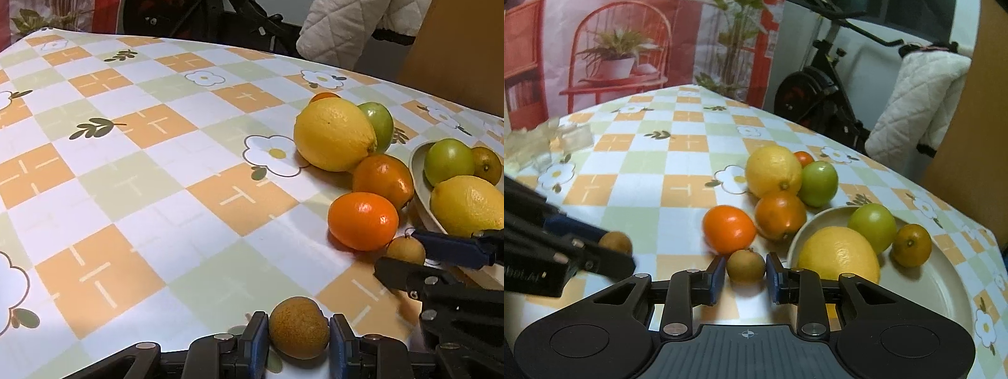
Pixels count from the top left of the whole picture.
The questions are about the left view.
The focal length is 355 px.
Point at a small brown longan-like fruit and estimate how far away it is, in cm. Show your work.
Location: (299, 335)
Endpoints: (298, 296), (298, 360)
Size in pixels = 360 - 296 = 64 px
Real size ~ 2.8 cm
Distance from the camera = focal length * real size / size in pixels = 355 * 2.8 / 64 = 15.5 cm
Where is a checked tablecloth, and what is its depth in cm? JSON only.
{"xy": [116, 183], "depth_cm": 21.0}
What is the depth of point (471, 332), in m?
0.129
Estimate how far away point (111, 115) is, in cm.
25.9
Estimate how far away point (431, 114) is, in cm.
44.8
